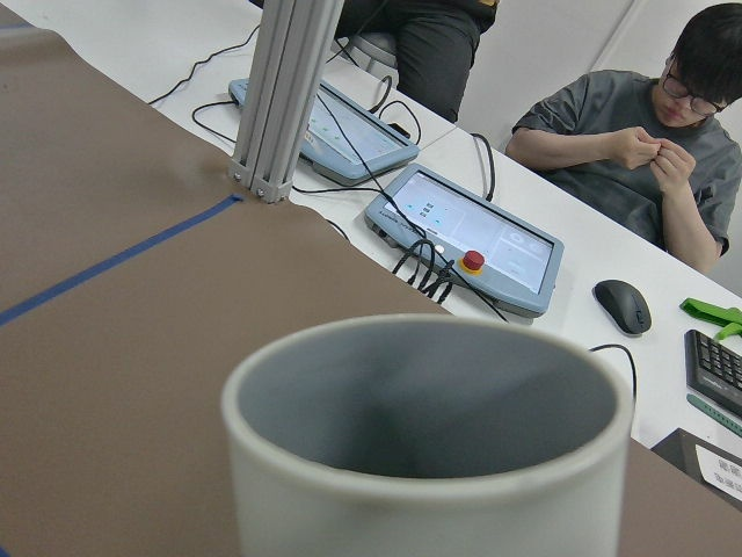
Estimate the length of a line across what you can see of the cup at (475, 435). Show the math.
Actual size: about 7.4 cm
Edge pixels: (228, 435), (628, 435)
Size in pixels = 628 - 228 = 400 px
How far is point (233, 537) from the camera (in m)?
0.338
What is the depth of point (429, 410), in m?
0.152
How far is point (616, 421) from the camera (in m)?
0.102
